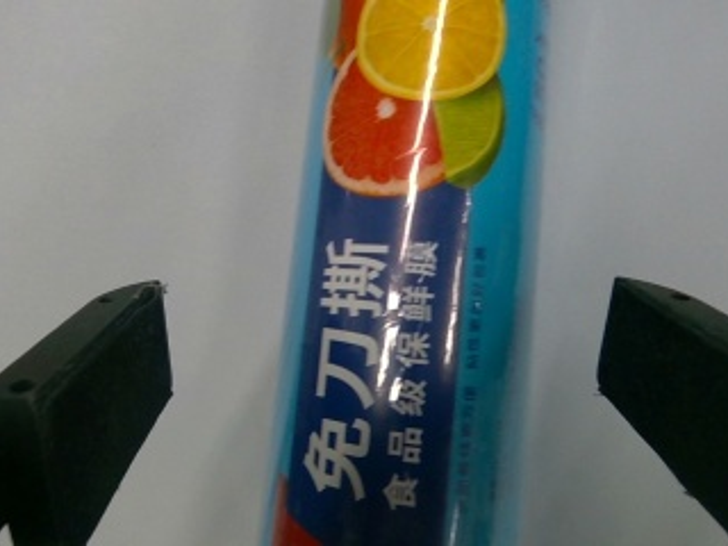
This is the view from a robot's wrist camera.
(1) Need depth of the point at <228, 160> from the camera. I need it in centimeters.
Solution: approx. 16.2 centimeters
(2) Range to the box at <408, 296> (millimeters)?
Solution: approx. 95 millimeters
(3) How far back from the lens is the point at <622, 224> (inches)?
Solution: approx. 5.9 inches
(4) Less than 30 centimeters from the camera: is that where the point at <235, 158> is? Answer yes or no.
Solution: yes
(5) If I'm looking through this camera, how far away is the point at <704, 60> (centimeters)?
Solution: approx. 15.3 centimeters
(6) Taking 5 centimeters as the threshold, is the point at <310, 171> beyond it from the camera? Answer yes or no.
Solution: yes
